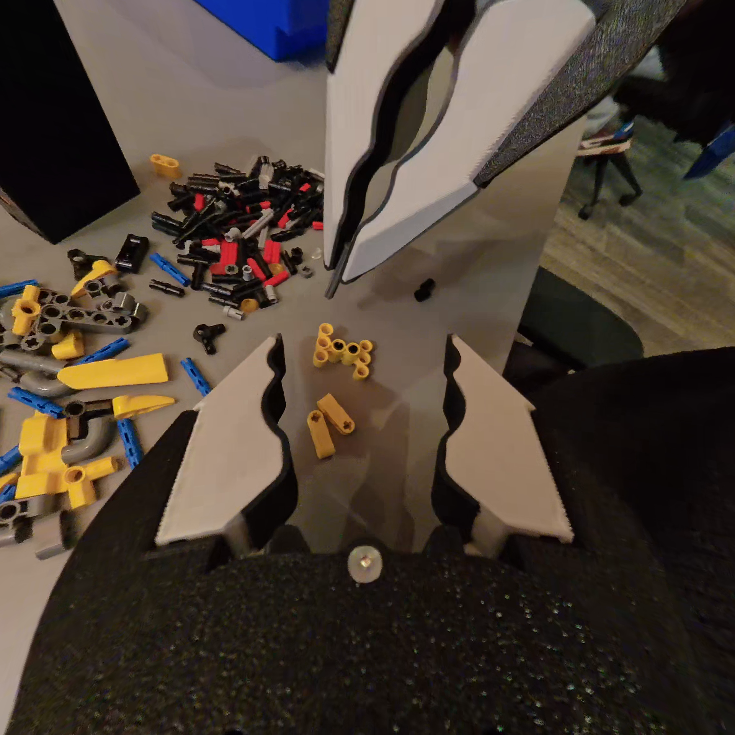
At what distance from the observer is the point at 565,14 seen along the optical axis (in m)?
0.075

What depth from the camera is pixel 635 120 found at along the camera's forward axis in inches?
88.17

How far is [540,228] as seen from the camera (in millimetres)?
277

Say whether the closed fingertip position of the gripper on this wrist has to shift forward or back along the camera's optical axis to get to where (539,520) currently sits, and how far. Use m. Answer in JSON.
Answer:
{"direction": "back", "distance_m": 0.090}

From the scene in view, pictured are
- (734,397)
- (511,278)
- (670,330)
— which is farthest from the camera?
(670,330)

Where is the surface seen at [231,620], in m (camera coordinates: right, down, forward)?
(-0.020, 0.037, 0.045)

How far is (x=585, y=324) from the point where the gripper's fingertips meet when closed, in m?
0.302

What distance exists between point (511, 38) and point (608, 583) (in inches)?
4.94

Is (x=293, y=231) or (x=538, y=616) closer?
(x=538, y=616)

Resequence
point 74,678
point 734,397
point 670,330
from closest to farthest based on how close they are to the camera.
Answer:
point 74,678, point 734,397, point 670,330

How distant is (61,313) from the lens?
0.137 meters

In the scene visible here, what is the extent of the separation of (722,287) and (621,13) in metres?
2.527

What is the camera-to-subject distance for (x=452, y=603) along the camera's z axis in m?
0.047

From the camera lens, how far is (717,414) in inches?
5.51

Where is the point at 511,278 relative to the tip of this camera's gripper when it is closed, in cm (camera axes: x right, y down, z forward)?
(11.3, -5.5, 8.9)

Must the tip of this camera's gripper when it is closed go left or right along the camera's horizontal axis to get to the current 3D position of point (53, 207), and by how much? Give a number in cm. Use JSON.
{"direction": "left", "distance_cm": 15.5}

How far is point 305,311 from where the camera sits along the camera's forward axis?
0.608 feet

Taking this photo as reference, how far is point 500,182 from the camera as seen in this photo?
11.35 inches

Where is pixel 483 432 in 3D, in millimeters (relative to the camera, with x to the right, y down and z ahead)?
(31, 17, 83)

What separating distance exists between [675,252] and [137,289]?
8.107 feet

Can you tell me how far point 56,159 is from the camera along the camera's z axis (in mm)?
142

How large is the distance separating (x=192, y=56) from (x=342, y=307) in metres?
0.249

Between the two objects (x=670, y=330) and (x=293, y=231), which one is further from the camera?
(x=670, y=330)

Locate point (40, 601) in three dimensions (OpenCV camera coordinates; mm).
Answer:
(-119, 85, 112)

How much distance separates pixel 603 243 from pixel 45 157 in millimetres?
2033

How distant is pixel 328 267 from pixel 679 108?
77.50 inches

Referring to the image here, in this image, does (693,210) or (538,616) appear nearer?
(538,616)
